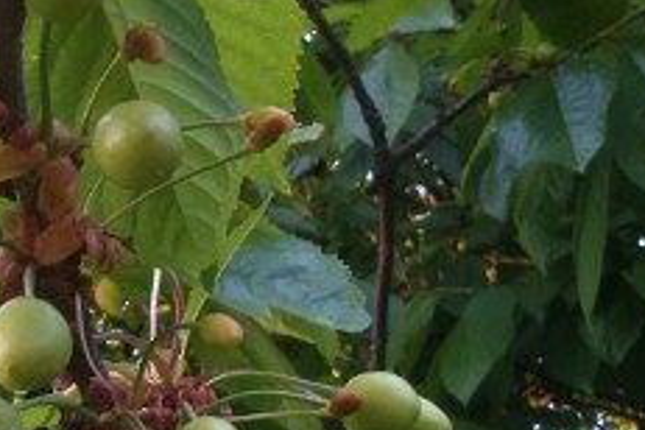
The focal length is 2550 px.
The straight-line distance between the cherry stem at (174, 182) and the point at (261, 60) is 2.9 centimeters.
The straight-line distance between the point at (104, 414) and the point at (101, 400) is 0.3 centimeters.
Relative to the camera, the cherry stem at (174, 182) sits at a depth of 32.4 centimeters.
